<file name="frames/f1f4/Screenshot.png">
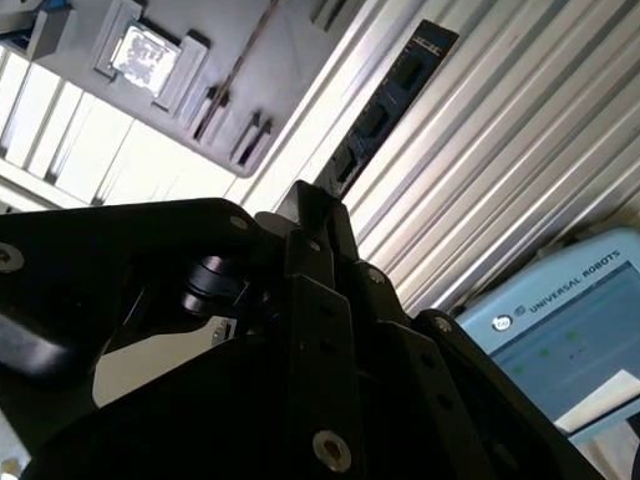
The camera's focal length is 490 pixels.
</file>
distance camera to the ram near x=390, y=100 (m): 0.15
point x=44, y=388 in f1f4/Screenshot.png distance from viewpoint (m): 0.07
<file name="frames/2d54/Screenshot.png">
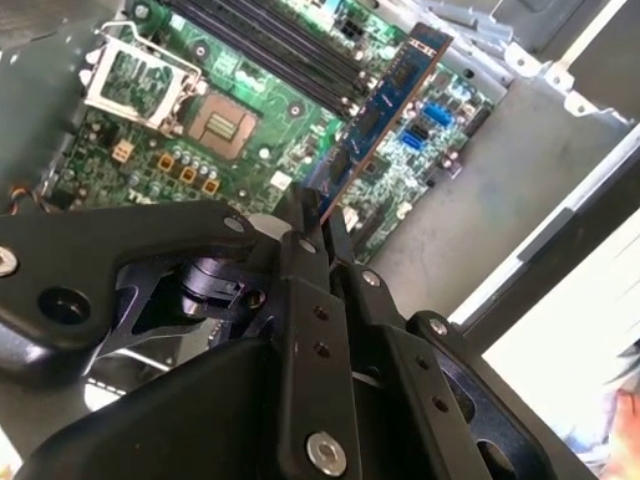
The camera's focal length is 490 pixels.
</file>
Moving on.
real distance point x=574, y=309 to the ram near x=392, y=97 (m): 0.43
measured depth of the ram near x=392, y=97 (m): 0.14
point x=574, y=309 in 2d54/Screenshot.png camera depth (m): 0.49
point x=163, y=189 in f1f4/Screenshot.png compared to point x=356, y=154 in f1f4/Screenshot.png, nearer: point x=356, y=154 in f1f4/Screenshot.png
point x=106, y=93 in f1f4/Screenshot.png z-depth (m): 0.34
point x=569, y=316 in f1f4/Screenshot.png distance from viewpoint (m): 0.43
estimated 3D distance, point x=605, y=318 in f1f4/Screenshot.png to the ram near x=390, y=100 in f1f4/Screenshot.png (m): 0.38
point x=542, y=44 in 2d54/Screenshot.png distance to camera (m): 0.35
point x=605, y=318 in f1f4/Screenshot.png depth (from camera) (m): 0.43
